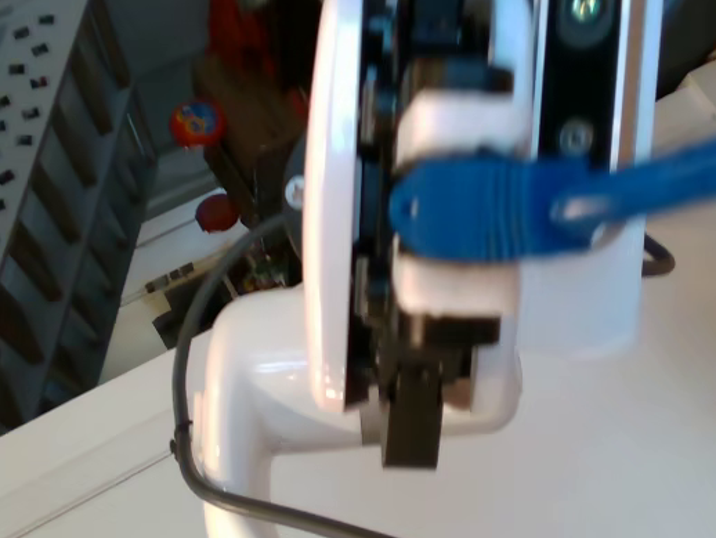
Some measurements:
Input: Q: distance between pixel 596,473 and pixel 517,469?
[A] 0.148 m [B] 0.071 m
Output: [A] 0.148 m
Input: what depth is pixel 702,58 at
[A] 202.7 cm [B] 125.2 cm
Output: [A] 202.7 cm
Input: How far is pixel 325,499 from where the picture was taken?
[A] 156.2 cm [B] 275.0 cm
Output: [A] 156.2 cm
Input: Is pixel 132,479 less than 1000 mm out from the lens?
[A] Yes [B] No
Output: [B] No
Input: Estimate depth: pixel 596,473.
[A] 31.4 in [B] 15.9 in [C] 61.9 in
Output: [C] 61.9 in
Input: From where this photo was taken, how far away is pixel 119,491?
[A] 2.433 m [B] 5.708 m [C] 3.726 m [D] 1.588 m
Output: [D] 1.588 m
